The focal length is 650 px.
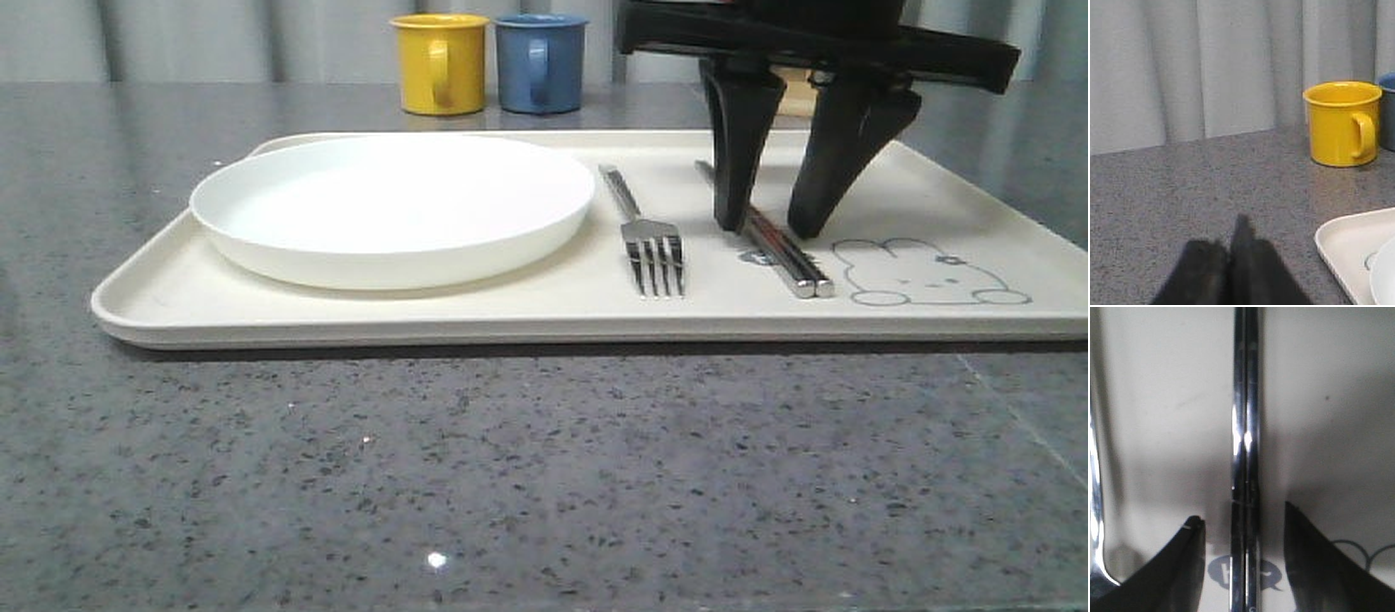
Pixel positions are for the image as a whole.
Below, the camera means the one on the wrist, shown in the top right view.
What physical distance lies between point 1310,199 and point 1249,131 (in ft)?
0.670

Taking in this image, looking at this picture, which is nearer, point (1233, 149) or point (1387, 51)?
point (1233, 149)

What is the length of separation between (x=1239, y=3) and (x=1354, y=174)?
23.3 cm

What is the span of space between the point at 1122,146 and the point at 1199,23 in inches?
6.48

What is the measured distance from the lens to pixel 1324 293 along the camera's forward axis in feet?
1.496

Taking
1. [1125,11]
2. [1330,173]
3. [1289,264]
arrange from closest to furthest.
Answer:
[1289,264]
[1330,173]
[1125,11]

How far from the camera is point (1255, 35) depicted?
743 mm

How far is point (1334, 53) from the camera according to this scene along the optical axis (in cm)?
76.5

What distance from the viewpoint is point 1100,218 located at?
1.938 feet

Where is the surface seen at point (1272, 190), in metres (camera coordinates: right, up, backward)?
(0.028, -0.036, -0.620)

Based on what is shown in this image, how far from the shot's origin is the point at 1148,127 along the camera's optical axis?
0.749m

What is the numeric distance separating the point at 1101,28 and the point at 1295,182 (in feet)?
0.865

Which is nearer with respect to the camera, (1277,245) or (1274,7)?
(1277,245)

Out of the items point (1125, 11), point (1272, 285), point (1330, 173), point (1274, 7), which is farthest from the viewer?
point (1274, 7)

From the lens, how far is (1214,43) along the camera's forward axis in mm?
732

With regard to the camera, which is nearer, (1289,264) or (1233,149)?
(1289,264)

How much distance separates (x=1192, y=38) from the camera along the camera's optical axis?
2.416ft

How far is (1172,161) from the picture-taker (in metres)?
0.713

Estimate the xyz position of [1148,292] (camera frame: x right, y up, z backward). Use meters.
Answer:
(-0.068, -0.100, -0.473)

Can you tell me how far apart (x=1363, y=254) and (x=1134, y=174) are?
281mm

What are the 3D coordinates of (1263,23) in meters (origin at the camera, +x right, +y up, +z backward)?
(0.023, 0.146, -0.741)

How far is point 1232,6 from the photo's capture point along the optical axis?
2.369 feet
